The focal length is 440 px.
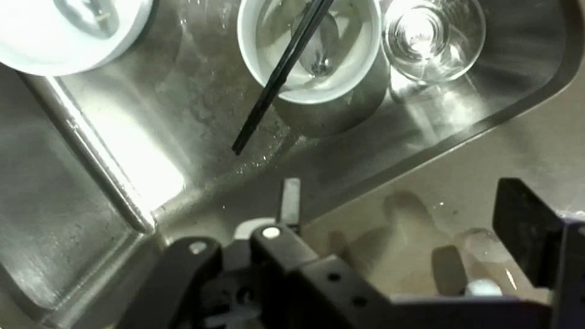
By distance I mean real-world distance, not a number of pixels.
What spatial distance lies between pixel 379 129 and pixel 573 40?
203 millimetres

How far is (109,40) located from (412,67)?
10.42 inches

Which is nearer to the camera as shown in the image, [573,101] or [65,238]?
[573,101]

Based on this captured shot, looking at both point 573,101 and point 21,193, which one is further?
point 21,193

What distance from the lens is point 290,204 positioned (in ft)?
0.457

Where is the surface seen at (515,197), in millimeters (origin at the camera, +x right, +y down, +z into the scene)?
(74, 11, 143)

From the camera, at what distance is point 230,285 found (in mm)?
114

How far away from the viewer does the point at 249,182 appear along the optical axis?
1.469 feet

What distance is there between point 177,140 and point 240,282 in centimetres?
35.5

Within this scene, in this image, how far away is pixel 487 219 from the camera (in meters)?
0.247

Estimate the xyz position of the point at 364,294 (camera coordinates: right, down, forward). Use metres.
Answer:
(0.014, 0.026, 0.089)

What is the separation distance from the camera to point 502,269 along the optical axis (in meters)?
0.254

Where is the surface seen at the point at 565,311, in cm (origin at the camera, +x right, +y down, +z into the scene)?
(5.1, 2.7, 8.0)

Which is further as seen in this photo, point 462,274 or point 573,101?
point 462,274

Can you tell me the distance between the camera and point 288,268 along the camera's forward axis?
10.0 centimetres

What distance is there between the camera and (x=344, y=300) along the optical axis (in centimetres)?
8.7

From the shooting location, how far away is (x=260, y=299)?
12.0 centimetres

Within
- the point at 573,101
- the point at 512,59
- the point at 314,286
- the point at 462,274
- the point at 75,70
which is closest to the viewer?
the point at 314,286

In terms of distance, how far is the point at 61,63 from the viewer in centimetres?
38.6

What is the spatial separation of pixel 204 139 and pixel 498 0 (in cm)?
28.8

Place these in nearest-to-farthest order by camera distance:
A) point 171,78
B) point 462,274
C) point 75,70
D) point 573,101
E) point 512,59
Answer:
point 573,101 → point 462,274 → point 512,59 → point 75,70 → point 171,78

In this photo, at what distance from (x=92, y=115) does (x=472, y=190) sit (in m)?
0.369

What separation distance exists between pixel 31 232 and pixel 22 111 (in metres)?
0.119
